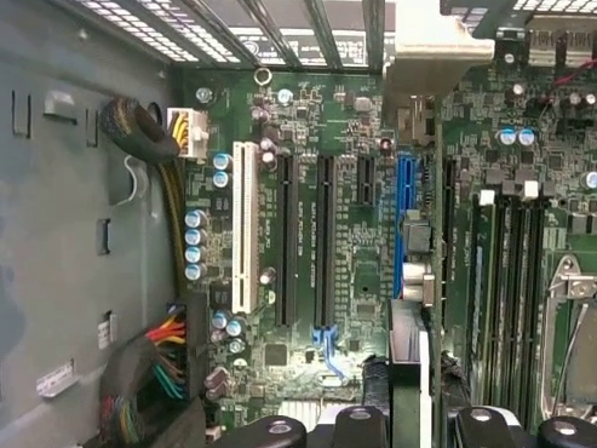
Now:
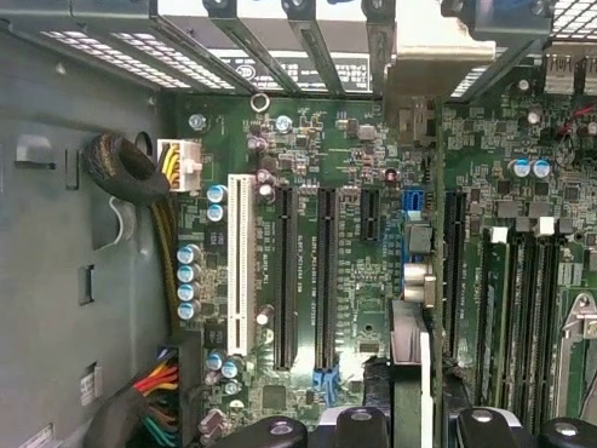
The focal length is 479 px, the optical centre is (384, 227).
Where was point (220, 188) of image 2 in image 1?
[226, 156]
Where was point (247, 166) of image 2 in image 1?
[251, 136]
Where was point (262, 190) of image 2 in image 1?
[264, 158]
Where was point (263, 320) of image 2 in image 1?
[265, 280]
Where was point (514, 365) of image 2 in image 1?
[502, 324]
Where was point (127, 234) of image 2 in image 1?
[140, 193]
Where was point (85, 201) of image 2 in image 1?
[103, 159]
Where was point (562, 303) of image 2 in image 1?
[547, 265]
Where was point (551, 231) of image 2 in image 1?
[536, 194]
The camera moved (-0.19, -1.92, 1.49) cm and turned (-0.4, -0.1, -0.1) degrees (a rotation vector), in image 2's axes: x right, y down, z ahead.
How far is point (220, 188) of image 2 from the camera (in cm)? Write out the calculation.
In image 1: (226, 156)
Lens distortion: small
With the camera's turn undone = (226, 156) rotated by (0.4, 0.1, 0.1) degrees = (227, 152)
Parallax in y = 152 - 188 = -36 px
Pixels from centre = 152 - 227 = -75 px
Depth = (focal length * move down - pixels from centre * move ahead) / parallax = (479 * (-1.92) - (-75) * 1.49) / (-36) = (-919.68 - (-111.75)) / (-36) = -807.93 / (-36) = 22.4 cm
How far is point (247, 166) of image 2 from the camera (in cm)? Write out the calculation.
In image 1: (251, 136)
Lens distortion: small
With the camera's turn undone = (251, 136) rotated by (0.4, 0.1, 0.1) degrees = (252, 132)
Parallax in y = 132 - 166 = -34 px
Pixels from centre = 132 - 227 = -95 px
Depth = (focal length * move down - pixels from centre * move ahead) / parallax = (479 * (-1.92) - (-95) * 1.49) / (-34) = (-919.68 - (-141.55)) / (-34) = -778.13 / (-34) = 22.9 cm
